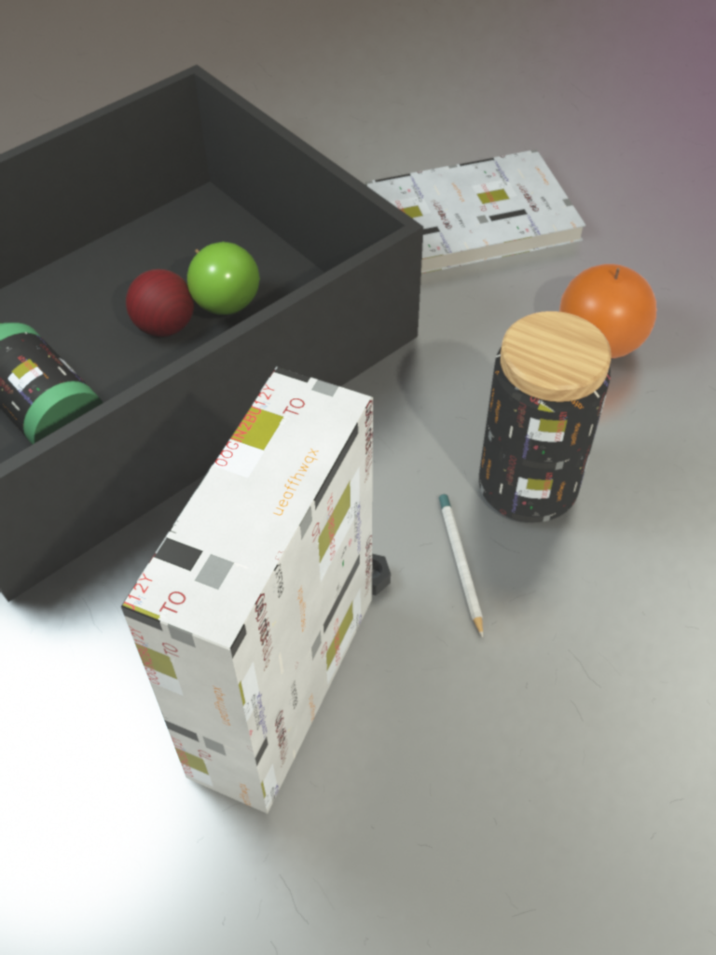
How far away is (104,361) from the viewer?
0.876 meters

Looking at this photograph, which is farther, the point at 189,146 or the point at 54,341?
the point at 189,146

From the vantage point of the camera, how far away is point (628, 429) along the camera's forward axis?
2.726 feet

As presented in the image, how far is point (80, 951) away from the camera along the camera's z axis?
599 millimetres

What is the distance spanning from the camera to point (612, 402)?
0.848 m

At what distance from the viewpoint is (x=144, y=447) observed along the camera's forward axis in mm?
735

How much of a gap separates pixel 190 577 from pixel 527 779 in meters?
0.288

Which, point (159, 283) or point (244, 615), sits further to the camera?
point (159, 283)

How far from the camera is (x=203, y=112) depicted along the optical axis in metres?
0.954

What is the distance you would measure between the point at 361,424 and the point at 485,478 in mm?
232

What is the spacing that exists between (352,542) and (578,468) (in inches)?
7.75

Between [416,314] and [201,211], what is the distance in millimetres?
262

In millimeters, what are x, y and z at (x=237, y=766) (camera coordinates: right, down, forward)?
(-70, 167, 597)

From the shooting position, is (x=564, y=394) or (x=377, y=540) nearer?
(x=564, y=394)

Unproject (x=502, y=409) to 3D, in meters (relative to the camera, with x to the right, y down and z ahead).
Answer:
(0.098, -0.045, 0.696)

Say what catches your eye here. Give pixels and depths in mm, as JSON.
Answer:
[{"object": "ball", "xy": [159, 303], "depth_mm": 850}, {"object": "book", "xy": [484, 209], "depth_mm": 969}]

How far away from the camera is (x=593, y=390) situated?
668mm

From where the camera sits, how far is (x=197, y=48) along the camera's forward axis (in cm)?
117.1
